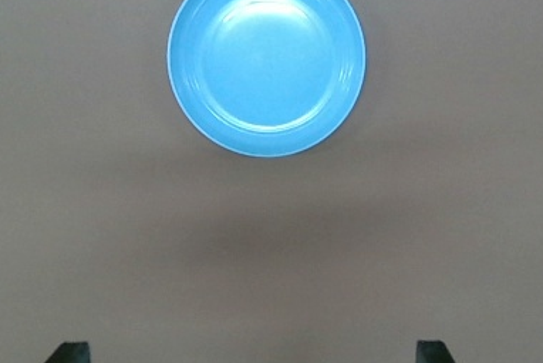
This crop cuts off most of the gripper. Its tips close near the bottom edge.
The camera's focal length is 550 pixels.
The distance separating the blue plate seen at column 265, row 37 from the fingertips is 43.3cm.
